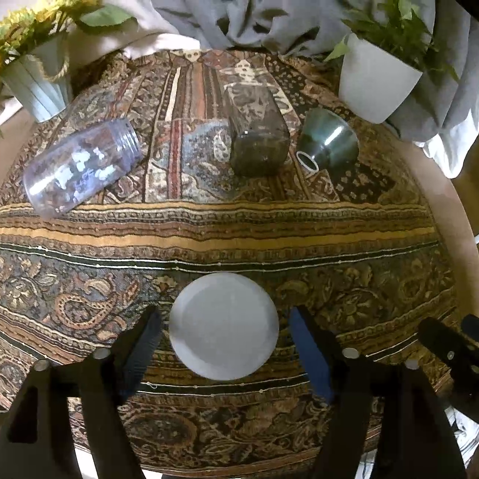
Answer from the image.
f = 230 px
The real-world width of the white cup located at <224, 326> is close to 5.9 cm.
